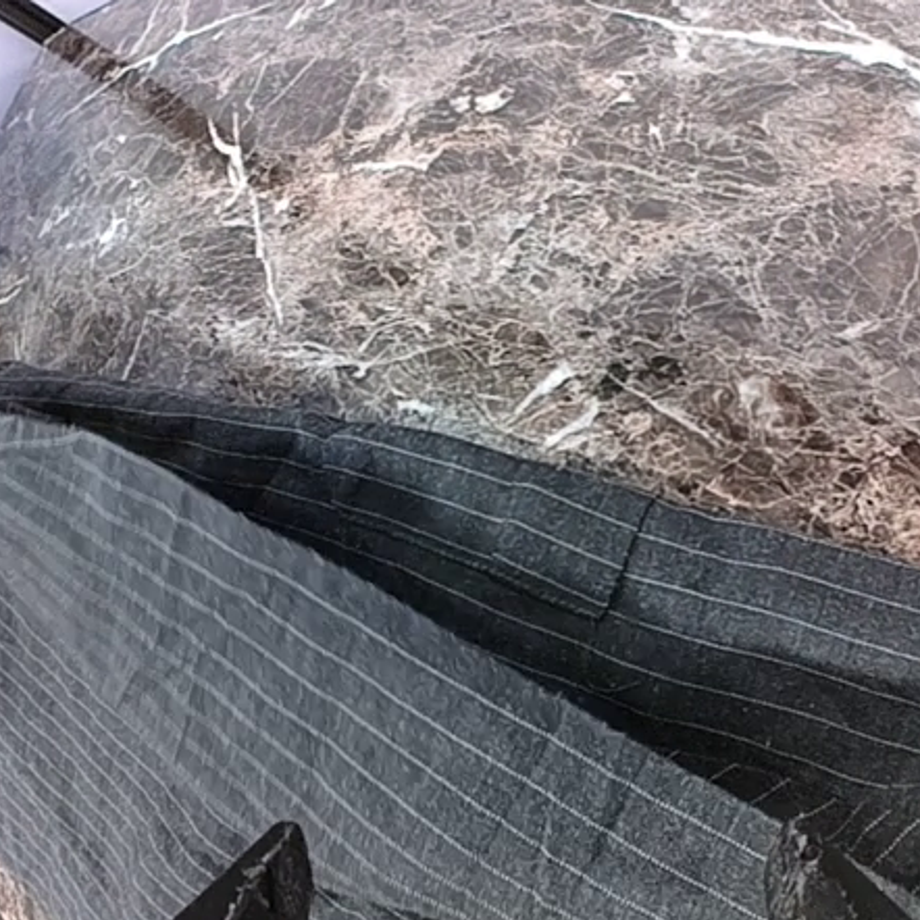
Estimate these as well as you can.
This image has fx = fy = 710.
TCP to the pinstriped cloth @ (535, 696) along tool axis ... 0.076 metres
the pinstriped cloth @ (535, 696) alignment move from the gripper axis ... 0.001 metres left / 0.034 metres down
